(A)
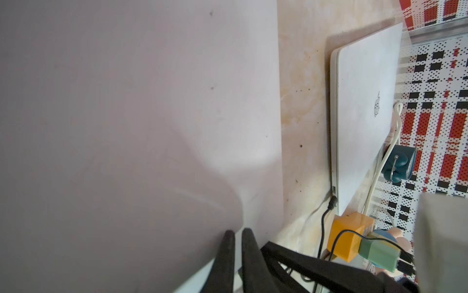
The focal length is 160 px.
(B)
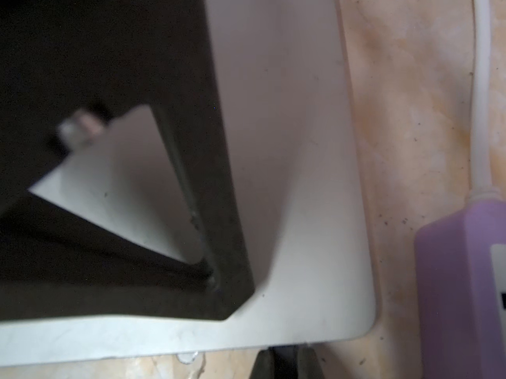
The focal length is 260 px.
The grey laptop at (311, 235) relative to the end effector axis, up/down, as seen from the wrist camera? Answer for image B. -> About 0.039 meters up.
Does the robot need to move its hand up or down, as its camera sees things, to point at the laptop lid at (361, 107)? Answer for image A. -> Up in the wrist-cam view.
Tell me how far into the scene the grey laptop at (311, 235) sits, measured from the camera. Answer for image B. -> Looks like 0.102 meters.
